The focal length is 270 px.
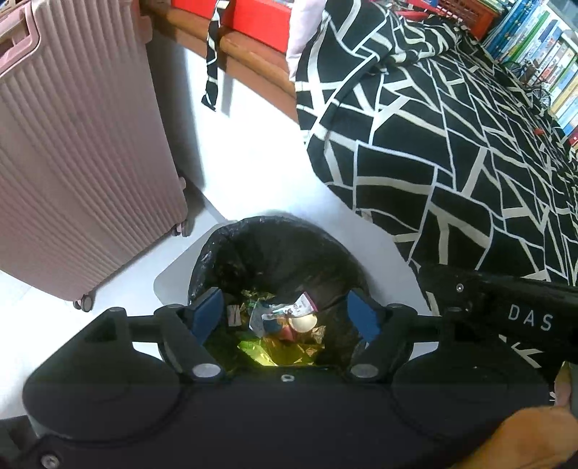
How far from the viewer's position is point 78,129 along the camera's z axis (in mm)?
305

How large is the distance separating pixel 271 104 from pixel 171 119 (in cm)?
40.0

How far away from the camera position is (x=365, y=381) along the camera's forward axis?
0.056 m

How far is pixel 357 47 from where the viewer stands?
0.217m

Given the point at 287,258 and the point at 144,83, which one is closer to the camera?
the point at 144,83

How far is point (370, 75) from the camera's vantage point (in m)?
0.231

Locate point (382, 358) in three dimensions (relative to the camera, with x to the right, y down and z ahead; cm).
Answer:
(2.6, 3.6, 6.4)

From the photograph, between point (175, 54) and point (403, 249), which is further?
point (175, 54)

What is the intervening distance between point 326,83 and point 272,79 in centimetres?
7.3

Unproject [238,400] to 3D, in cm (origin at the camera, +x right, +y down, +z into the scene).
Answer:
(-1.1, 3.7, 4.9)

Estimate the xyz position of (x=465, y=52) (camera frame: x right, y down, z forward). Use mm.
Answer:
(390, -385, 399)

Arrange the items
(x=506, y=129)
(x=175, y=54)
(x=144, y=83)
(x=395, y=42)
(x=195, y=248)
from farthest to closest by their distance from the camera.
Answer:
(x=195, y=248) → (x=175, y=54) → (x=144, y=83) → (x=506, y=129) → (x=395, y=42)

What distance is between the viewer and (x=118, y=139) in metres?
0.390

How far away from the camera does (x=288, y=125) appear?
0.337m

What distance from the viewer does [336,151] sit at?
24.3 cm

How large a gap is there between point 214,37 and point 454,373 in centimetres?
36.5

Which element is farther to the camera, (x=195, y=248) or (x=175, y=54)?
(x=195, y=248)

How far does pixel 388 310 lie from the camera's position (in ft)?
0.327

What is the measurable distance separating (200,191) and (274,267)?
44.2 centimetres

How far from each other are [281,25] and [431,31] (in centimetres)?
27.0

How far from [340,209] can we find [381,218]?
112 millimetres

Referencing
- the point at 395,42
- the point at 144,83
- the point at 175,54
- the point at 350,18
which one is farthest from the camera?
the point at 175,54

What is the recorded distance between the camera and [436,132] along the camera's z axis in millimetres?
221
